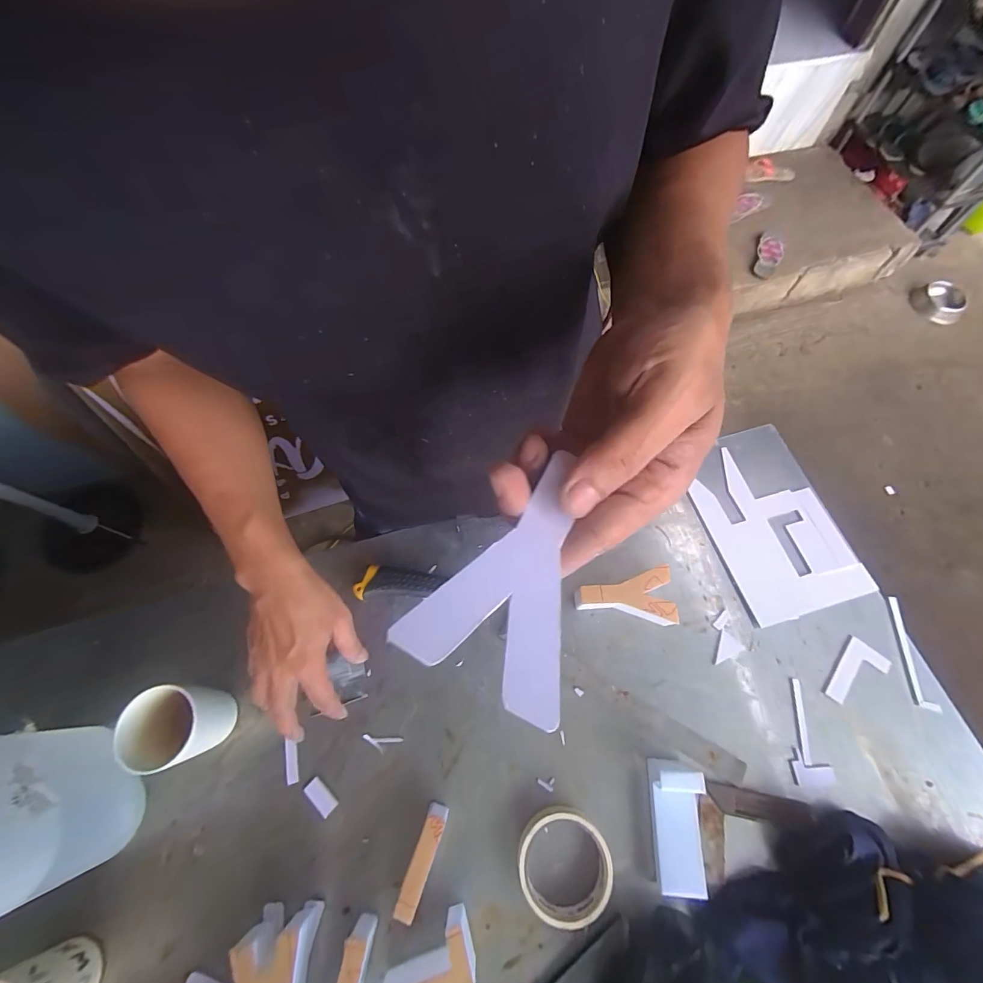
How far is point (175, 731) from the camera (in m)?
0.405
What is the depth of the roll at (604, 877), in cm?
43.0
